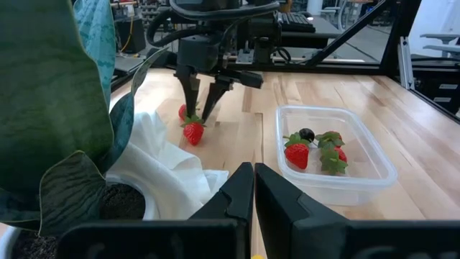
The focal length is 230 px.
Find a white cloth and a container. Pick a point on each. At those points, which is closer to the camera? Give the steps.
White cloth: pixel (162, 170), depth ≈ 19.1 cm
Container: pixel (348, 189), depth ≈ 26.3 cm
Depths: 19.1 < 26.3
Answer: white cloth
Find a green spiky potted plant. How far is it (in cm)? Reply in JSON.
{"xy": [65, 141], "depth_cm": 11.1}
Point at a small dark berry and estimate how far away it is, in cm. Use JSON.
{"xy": [307, 134], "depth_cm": 38.3}
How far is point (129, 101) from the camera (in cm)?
15.6
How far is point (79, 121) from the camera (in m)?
0.111
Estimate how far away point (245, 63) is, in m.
0.725
